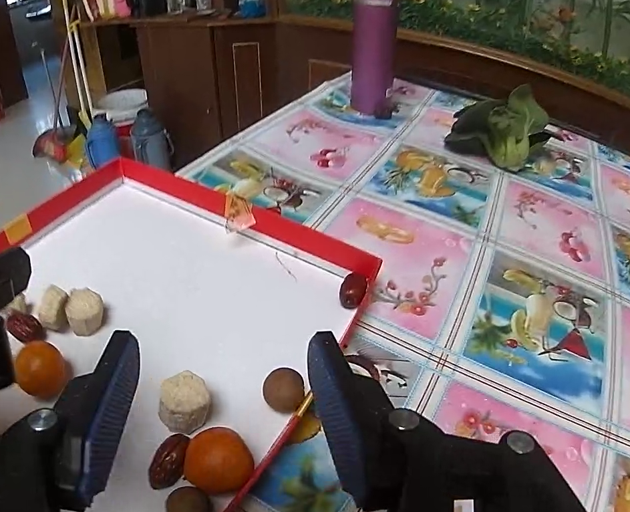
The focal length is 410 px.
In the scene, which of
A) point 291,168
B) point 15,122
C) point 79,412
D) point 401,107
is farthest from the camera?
point 15,122

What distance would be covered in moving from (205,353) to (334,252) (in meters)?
0.119

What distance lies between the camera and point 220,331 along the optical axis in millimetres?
258

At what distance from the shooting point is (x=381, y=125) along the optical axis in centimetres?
53.9

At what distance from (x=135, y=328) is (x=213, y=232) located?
111mm

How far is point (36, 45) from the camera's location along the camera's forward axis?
9.295 ft

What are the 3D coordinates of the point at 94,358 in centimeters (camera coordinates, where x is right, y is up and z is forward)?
(-13.1, -6.5, 22.0)

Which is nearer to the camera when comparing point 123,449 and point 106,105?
point 123,449

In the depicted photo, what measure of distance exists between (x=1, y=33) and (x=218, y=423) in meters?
3.736

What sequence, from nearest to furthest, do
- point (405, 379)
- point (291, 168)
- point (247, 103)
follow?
1. point (405, 379)
2. point (291, 168)
3. point (247, 103)

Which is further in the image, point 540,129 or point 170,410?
point 540,129

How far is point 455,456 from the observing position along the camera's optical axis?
0.234 feet

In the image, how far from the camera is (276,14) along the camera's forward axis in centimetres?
133.7

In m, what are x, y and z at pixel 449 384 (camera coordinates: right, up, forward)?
(0.090, -0.082, 0.249)

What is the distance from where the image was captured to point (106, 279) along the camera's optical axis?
0.274 metres

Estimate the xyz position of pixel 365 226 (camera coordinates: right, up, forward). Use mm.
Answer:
(45, 25, 367)

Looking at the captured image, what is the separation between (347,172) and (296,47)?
1.155m

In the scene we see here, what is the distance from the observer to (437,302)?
303 millimetres

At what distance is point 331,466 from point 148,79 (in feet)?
5.821

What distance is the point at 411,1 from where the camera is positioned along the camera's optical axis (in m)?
1.172

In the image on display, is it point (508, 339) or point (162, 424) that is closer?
point (162, 424)

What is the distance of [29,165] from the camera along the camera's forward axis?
72.52 inches

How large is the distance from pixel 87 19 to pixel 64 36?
22.7 centimetres
